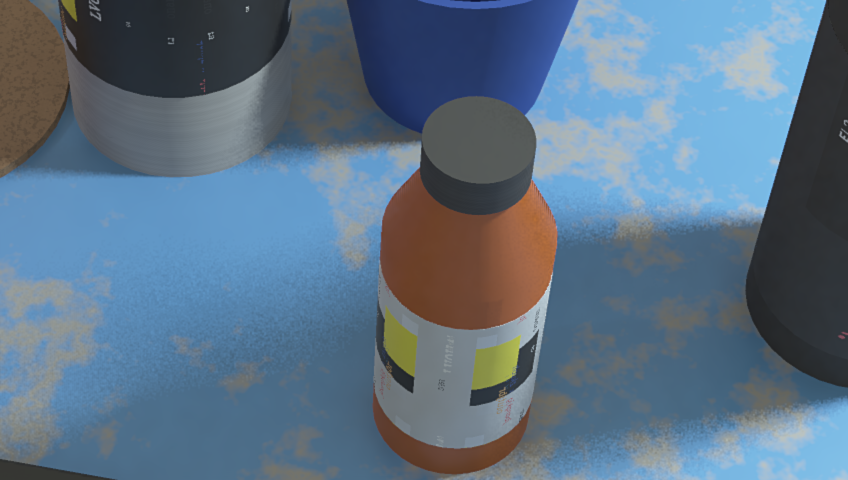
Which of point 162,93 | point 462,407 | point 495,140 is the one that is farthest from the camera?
point 162,93

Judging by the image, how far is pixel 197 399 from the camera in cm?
62.4

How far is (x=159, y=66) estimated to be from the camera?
63.4 cm

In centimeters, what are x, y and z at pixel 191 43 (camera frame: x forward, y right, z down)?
(62.7, -7.2, -6.1)

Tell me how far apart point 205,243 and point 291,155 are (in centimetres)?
4.7

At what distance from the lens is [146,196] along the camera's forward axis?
2.205ft

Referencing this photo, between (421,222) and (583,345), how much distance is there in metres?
0.12

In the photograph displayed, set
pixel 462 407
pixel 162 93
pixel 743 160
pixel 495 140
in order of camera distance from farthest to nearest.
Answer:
pixel 743 160 > pixel 162 93 > pixel 462 407 > pixel 495 140

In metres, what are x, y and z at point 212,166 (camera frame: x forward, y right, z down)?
(0.677, -0.071, -0.025)

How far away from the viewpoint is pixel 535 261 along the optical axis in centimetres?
54.5

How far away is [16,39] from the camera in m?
0.71

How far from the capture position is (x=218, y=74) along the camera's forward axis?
643mm

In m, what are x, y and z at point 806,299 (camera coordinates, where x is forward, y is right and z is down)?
(0.616, 0.117, 0.018)

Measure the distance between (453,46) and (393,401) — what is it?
0.396 feet

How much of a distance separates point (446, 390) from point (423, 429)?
2.4cm

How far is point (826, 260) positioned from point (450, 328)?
123 millimetres

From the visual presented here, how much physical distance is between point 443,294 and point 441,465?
8.5cm

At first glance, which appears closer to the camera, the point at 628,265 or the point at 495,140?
the point at 495,140

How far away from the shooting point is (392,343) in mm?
575

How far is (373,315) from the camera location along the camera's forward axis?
64.7 centimetres

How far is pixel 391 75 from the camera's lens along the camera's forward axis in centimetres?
67.2

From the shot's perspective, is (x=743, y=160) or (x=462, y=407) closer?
(x=462, y=407)

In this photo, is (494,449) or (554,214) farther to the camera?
(554,214)
